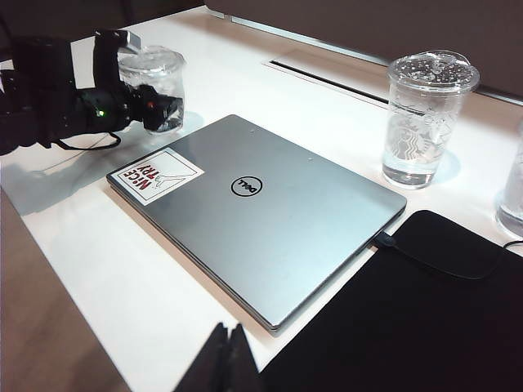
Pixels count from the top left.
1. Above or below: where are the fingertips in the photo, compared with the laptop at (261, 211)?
below
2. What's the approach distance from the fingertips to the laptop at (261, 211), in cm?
30 cm
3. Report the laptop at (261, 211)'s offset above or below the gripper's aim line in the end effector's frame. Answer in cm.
down 16 cm
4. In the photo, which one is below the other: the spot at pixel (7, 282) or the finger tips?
the finger tips
